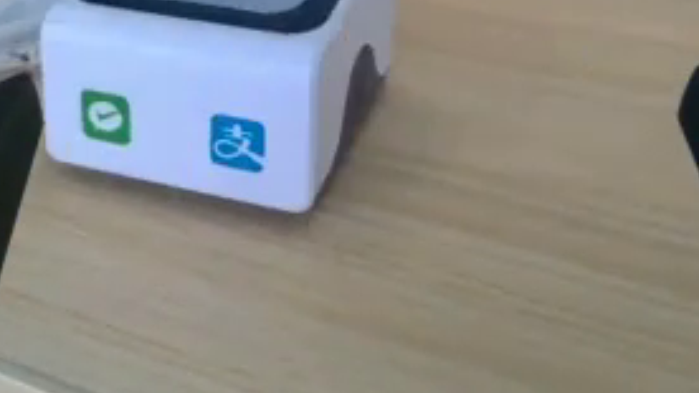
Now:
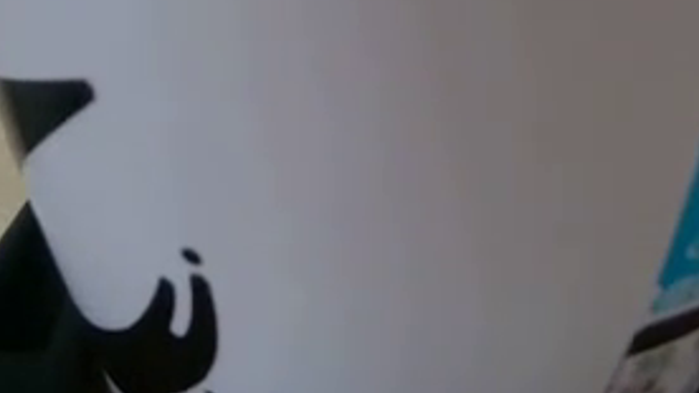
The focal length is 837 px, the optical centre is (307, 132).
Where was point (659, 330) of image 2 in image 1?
out of view
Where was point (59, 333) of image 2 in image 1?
on the gripper
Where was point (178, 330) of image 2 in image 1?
out of view
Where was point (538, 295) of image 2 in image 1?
out of view
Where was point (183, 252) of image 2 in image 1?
out of view
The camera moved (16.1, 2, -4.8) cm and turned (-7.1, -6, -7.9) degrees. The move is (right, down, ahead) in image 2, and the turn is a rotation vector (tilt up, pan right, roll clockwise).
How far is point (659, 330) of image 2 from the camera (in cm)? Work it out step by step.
Same point in image 1: out of view, so can't triangulate
Depth ≈ 6.6 cm
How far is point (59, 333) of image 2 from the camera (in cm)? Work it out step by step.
Same point in image 1: it moves with the camera, so can't triangulate
Depth ≈ 8.6 cm
